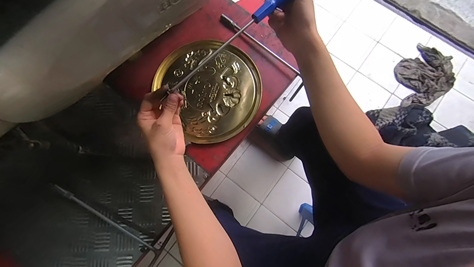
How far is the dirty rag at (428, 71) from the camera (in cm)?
100.0
